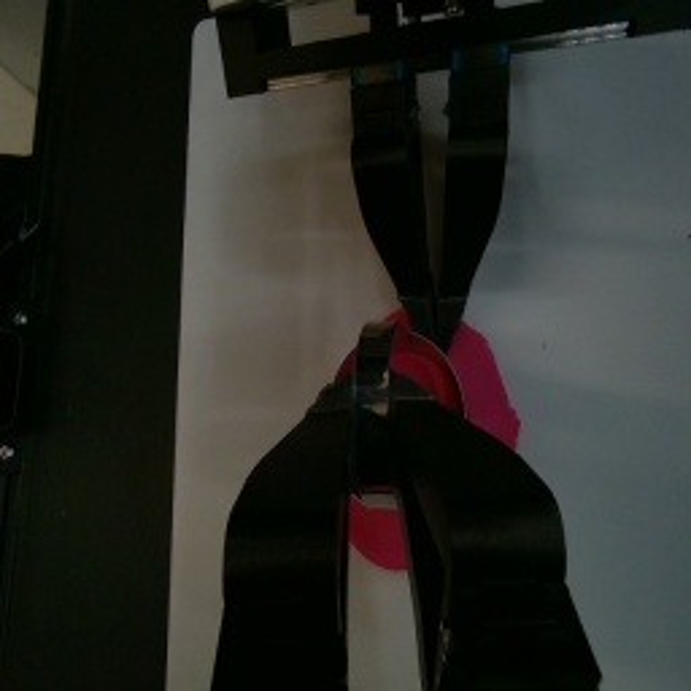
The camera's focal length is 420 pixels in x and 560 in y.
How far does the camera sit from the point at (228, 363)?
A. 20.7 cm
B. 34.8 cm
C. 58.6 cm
A
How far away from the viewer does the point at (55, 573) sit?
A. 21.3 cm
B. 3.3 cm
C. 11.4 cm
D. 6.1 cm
A
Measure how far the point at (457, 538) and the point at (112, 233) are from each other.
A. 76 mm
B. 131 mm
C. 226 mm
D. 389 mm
C
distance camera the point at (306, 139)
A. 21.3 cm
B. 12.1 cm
A
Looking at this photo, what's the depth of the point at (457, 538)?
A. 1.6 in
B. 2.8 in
B
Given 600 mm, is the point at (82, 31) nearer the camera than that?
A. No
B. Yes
B
